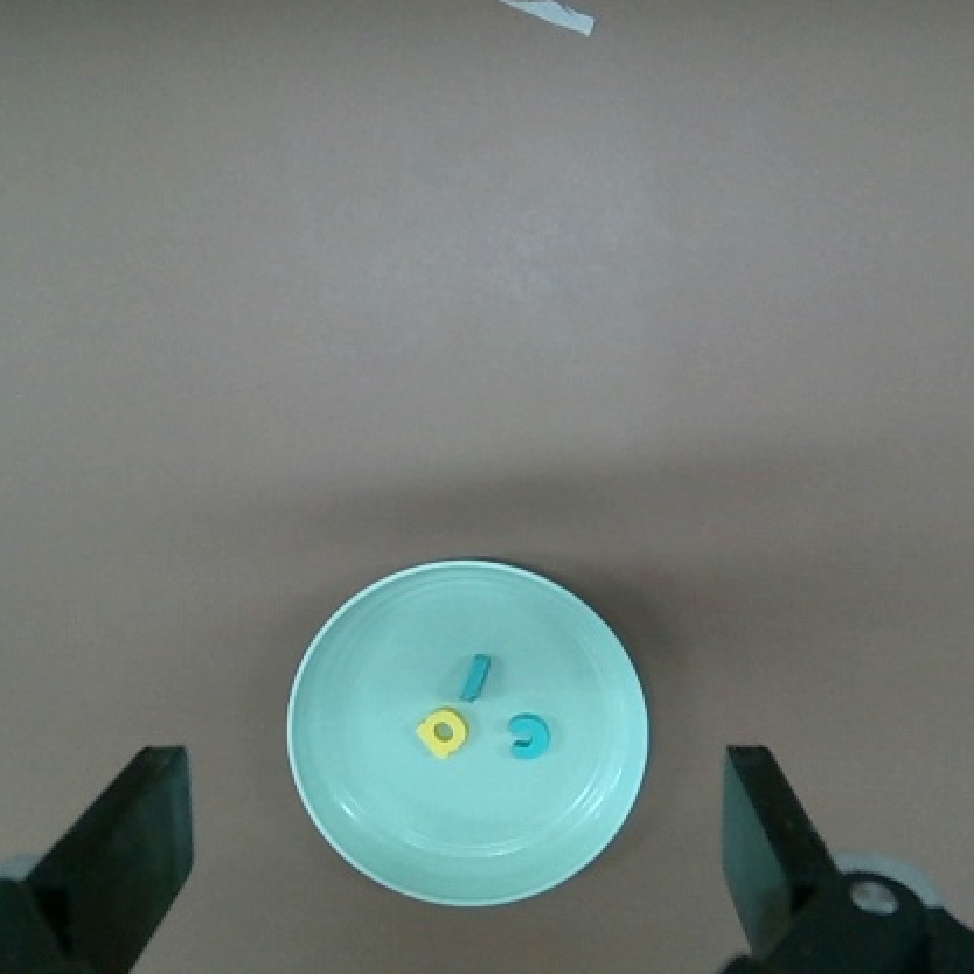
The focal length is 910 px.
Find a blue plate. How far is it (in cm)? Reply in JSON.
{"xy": [496, 821], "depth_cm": 51.9}
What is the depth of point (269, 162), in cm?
49.5
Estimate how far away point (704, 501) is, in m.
0.507
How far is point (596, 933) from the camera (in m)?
0.530
